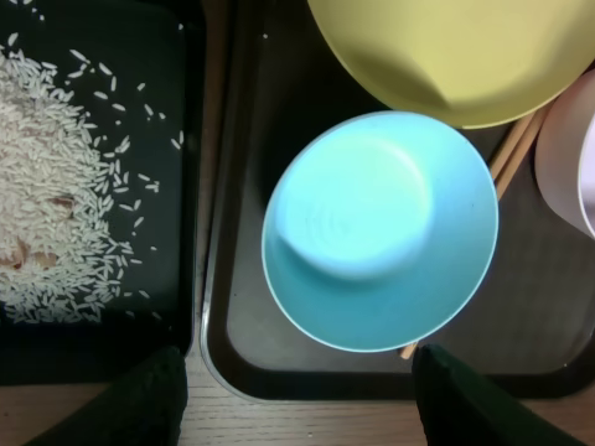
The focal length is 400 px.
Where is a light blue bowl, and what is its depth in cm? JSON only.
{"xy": [381, 223], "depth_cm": 23.8}
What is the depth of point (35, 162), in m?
0.191
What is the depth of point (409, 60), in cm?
21.7
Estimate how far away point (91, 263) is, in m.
0.213
